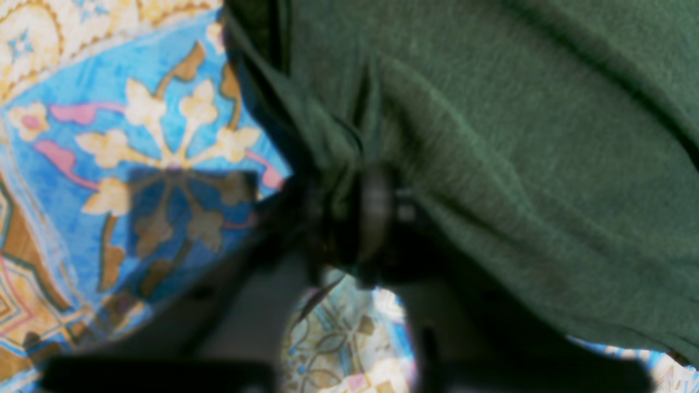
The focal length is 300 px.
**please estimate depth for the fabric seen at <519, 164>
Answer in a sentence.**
In camera coordinates, the fabric seen at <519, 164> has a depth of 13.2 cm.

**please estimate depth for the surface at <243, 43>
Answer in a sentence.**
In camera coordinates, the surface at <243, 43> has a depth of 10.8 cm.

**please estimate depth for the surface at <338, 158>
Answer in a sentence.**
In camera coordinates, the surface at <338, 158> has a depth of 10.7 cm.

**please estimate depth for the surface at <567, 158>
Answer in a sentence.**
In camera coordinates, the surface at <567, 158> has a depth of 13.9 cm.

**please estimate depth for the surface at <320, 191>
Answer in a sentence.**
In camera coordinates, the surface at <320, 191> has a depth of 9.6 cm.

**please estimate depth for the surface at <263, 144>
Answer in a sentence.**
In camera coordinates, the surface at <263, 144> has a depth of 11.4 cm.

